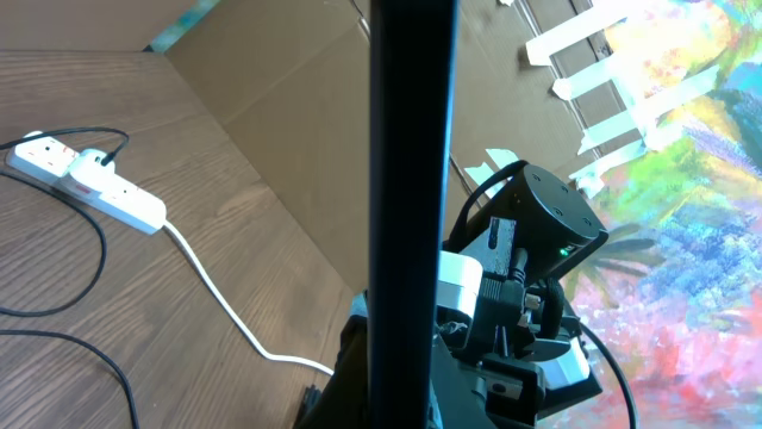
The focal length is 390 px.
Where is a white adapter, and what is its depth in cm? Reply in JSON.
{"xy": [69, 171], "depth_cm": 51.0}
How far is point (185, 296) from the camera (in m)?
0.625
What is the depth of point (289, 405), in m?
0.696
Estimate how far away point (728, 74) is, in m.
0.847
